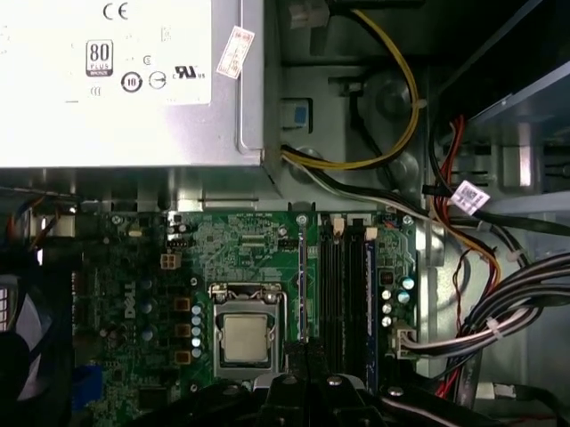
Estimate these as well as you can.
[INFO] pixel (437, 297) to pixel (209, 327) dist (mm): 162
[INFO] pixel (345, 239) to pixel (362, 248) dist (mm): 13
[INFO] pixel (93, 125) to pixel (41, 365) dist (mm): 152
[INFO] pixel (345, 239) range from camera (mm): 238
[INFO] front-most of pixel (373, 380), pixel (41, 365): pixel (41, 365)
[INFO] farthest of pixel (362, 248) and pixel (93, 125): pixel (362, 248)
